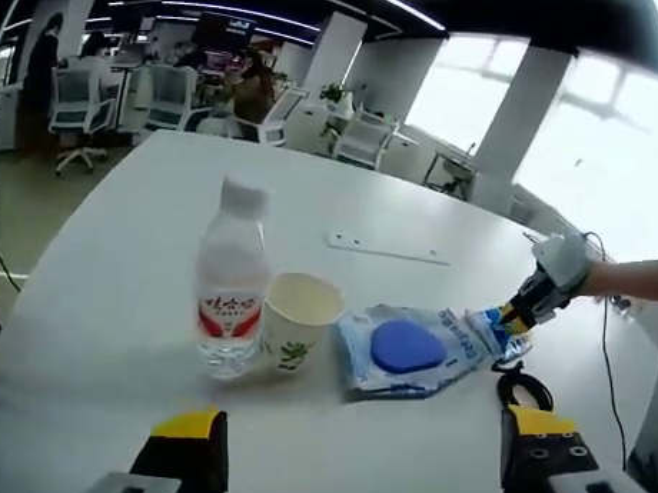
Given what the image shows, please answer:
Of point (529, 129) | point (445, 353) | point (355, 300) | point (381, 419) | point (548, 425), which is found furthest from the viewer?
point (529, 129)

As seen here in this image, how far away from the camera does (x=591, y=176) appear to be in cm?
179.0

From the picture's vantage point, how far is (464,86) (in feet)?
10.686

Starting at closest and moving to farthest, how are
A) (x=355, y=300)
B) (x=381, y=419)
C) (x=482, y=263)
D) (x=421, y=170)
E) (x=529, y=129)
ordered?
(x=381, y=419), (x=355, y=300), (x=482, y=263), (x=529, y=129), (x=421, y=170)

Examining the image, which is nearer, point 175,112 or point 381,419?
point 381,419

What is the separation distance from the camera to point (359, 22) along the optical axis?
4.586m

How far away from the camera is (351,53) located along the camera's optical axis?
16.141 feet

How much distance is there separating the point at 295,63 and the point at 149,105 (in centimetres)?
450.3

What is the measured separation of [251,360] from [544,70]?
3.533m

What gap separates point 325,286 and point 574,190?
275.8cm

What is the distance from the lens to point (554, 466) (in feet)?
0.161

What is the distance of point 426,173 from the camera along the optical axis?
323.5 centimetres

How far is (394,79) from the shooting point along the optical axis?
4619mm

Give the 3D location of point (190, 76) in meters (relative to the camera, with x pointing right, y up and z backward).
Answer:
(-1.123, 1.369, -1.936)

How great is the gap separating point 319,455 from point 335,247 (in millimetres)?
353

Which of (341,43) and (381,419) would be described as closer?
(381,419)

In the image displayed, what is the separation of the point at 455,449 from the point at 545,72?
11.396 ft

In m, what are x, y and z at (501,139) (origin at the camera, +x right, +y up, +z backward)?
(1.750, 1.184, -2.641)

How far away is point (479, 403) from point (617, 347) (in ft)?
2.628

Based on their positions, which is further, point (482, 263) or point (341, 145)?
point (341, 145)

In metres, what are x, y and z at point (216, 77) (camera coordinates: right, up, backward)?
(-1.148, 1.690, -2.510)

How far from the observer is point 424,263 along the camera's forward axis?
576 mm

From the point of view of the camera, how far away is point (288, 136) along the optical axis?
9.879 feet
